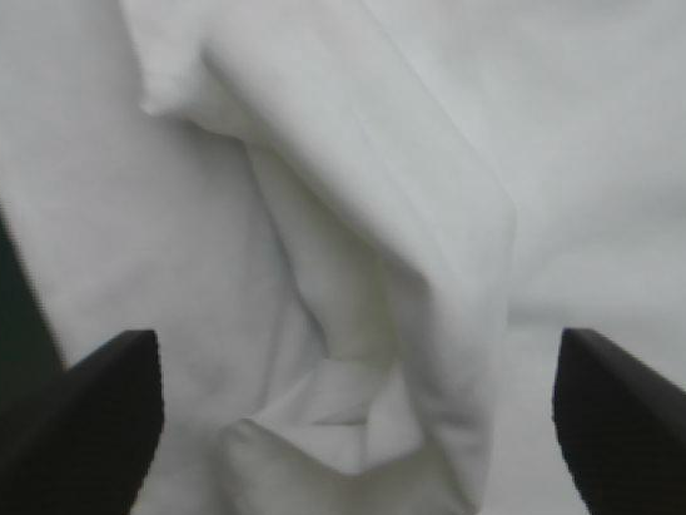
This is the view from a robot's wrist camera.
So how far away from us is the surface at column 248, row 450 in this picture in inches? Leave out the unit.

6.9

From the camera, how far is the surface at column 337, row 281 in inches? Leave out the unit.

7.2

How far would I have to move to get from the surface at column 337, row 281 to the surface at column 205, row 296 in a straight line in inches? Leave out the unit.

1.8

